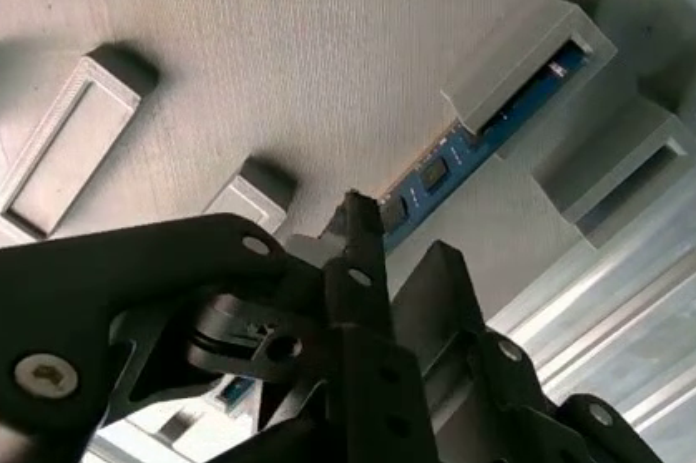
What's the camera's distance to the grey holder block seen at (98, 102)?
~16.8 centimeters
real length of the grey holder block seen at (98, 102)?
~6.0 centimeters
